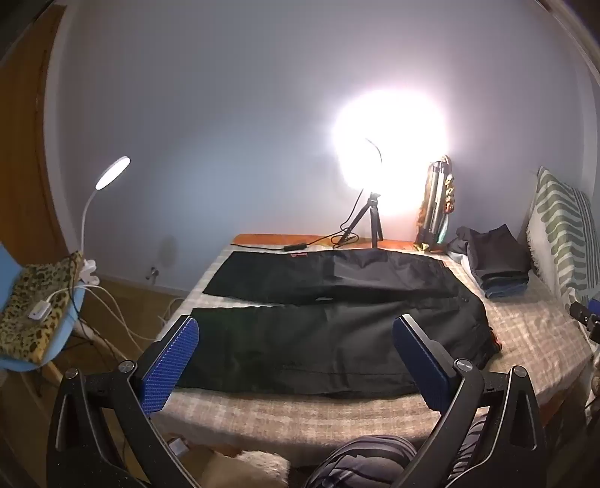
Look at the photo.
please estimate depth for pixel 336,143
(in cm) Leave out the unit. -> 64.2
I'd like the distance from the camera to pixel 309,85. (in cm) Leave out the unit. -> 56.0
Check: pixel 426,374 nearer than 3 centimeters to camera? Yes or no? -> no
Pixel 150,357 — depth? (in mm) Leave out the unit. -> 73
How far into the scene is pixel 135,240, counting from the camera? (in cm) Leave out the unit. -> 94.8
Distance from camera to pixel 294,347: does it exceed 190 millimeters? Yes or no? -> yes
